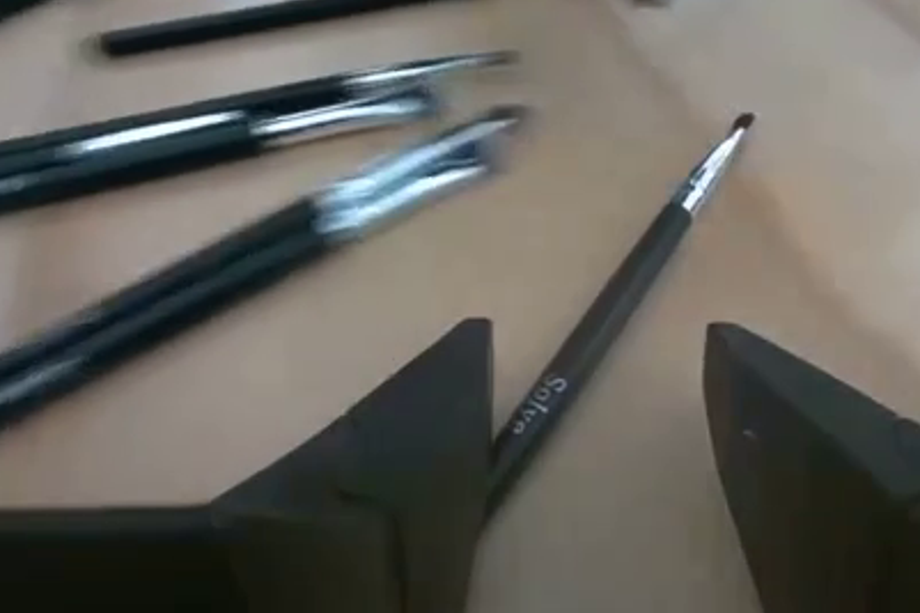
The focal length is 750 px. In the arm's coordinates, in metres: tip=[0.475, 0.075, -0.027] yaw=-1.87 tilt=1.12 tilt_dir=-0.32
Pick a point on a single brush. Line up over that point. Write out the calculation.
Single brush: at (565, 386)
Going straight down, the gripper lands at: (600, 401)
Error right in the picture ≈ -0.005 m
Error up in the picture ≈ 0.000 m
Picture right, in the arm's axes = (cos(yaw), sin(yaw)) = (cos(-1.87), sin(-1.87)) = (-0.295, -0.956)
Picture up, in the arm's axes = (-sin(yaw), cos(yaw)) = (0.956, -0.295)
Move = error right * picture right + error up * picture up = -0.005 * (-0.295, -0.956) + 0.000 * (0.956, -0.295) = (0.001, 0.005) m
Goal = tip + move = (0.475, 0.075) + (0.001, 0.005) = (0.476, 0.080) m
Length of the move = sqrt(0.001^2 + 0.005^2) = 0.005 m
Already lined up (within 0.02 m)? 0.005 < 0.02, so yes
